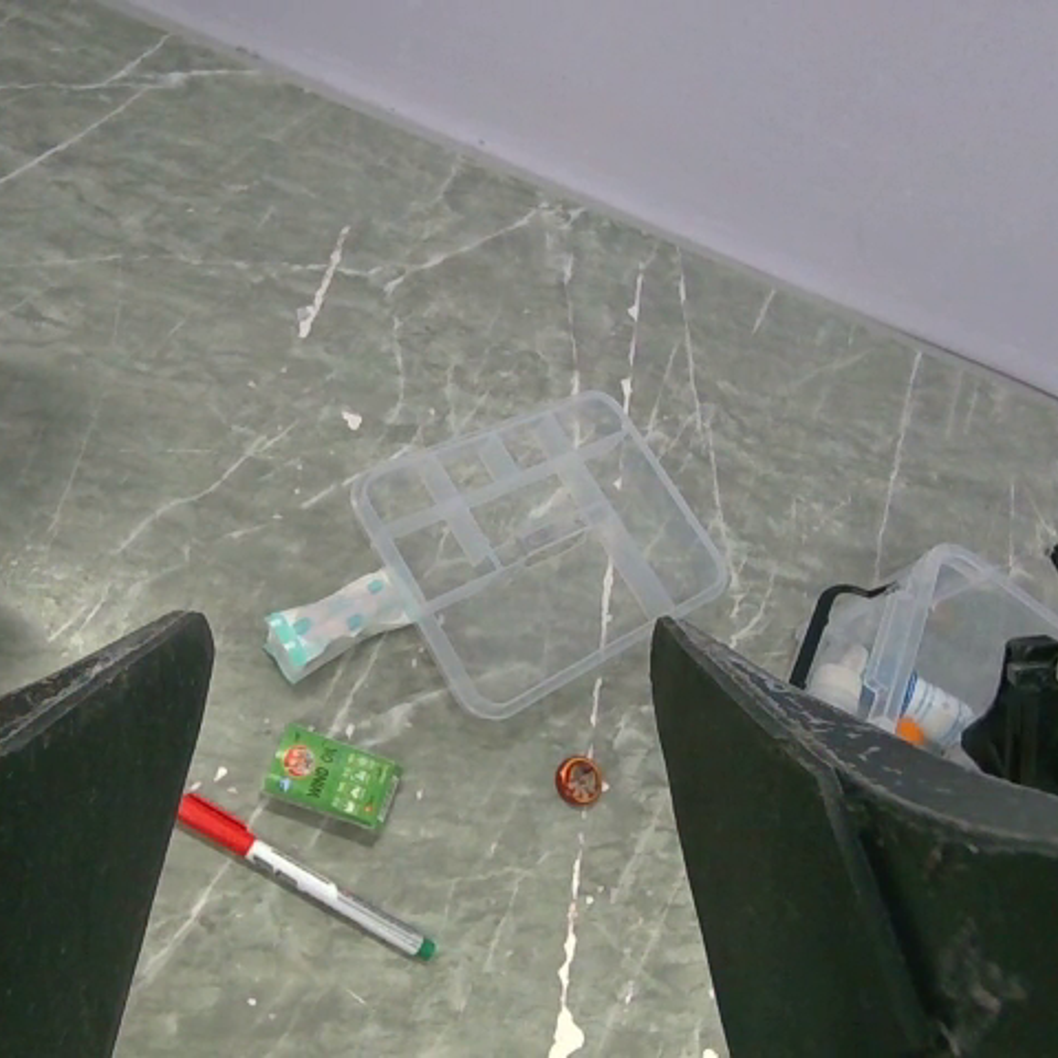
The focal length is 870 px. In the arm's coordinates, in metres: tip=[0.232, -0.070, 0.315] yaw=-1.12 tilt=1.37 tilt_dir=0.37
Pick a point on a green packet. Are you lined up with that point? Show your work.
Green packet: at (320, 772)
Where the gripper would land if lowered straight down: (246, 856)
Offset right in the image ~ 0.029 m
Offset up in the image ~ 0.038 m
Image right, in the arm's axes = (cos(yaw), sin(yaw)) = (cos(-1.12), sin(-1.12)) = (0.436, -0.900)
Image up, in the arm's axes = (-sin(yaw), cos(yaw)) = (0.900, 0.436)
Move = offset right * image right + offset up * image up = 0.029 * (0.436, -0.900) + 0.038 * (0.900, 0.436) = (0.047, -0.010) m
New position = tip + move = (0.232, -0.070) + (0.047, -0.010) = (0.279, -0.080) m
Length of the move = sqrt(0.047**2 + (-0.010)**2) = 0.048 m
Lined up (within 0.02 m)? 0.048 >= 0.02, so no
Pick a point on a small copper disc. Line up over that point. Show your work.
Small copper disc: at (580, 776)
Where the gripper would land if lowered straight down: (246, 856)
Offset right in the image ~ 0.174 m
Offset up in the image ~ 0.051 m
Image right, in the arm's axes = (cos(yaw), sin(yaw)) = (cos(-1.12), sin(-1.12)) = (0.436, -0.900)
Image up, in the arm's axes = (-sin(yaw), cos(yaw)) = (0.900, 0.436)
Move = offset right * image right + offset up * image up = 0.174 * (0.436, -0.900) + 0.051 * (0.900, 0.436) = (0.122, -0.134) m
New position = tip + move = (0.232, -0.070) + (0.122, -0.134) = (0.354, -0.204) m
Length of the move = sqrt(0.122**2 + (-0.134)**2) = 0.181 m
Lined up before the move (within 0.02 m)? 0.181 >= 0.02, so no
